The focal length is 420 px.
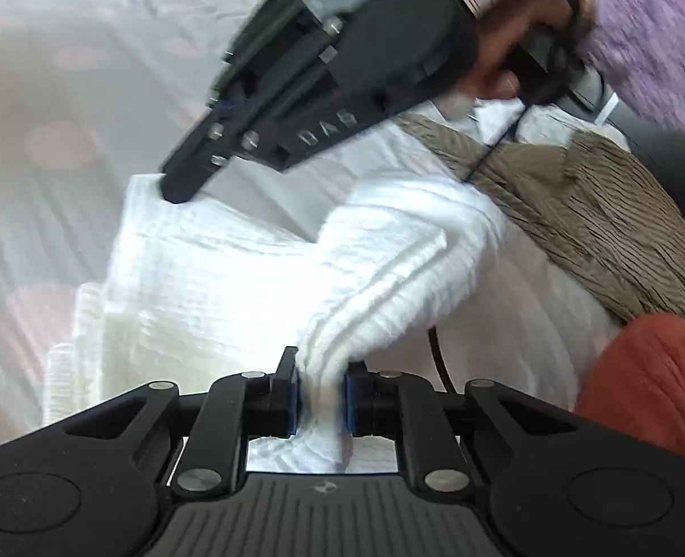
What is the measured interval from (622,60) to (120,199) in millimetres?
309

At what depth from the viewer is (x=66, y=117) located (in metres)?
0.284

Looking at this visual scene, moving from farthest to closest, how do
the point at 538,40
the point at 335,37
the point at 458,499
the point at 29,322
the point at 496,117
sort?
the point at 496,117, the point at 29,322, the point at 538,40, the point at 335,37, the point at 458,499

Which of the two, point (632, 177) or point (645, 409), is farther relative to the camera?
point (632, 177)

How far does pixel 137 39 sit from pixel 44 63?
139 mm

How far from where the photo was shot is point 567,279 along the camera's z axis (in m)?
0.464

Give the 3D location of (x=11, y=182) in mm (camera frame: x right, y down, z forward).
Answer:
(-229, -63, 220)

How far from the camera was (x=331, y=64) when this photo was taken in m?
0.121

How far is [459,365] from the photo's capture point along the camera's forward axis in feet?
0.947

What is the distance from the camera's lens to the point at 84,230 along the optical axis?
22.8cm

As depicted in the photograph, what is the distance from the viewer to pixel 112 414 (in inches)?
2.95

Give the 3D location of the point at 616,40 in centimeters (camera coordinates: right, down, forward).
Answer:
(12.8, -10.6, 14.1)

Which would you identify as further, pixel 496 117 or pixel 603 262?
pixel 496 117

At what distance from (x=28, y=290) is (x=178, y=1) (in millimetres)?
621

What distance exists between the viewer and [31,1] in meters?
0.404

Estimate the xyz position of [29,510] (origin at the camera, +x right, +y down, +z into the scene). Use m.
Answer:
(-0.043, 0.034, 0.040)

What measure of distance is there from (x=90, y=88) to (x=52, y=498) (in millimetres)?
403

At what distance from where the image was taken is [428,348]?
0.937 ft

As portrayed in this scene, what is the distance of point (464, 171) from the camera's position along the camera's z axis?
1.688 ft

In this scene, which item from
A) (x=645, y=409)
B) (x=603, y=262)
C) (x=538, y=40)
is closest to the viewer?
(x=538, y=40)

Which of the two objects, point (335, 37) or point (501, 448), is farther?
point (335, 37)

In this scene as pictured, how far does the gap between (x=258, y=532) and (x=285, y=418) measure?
0.050 m
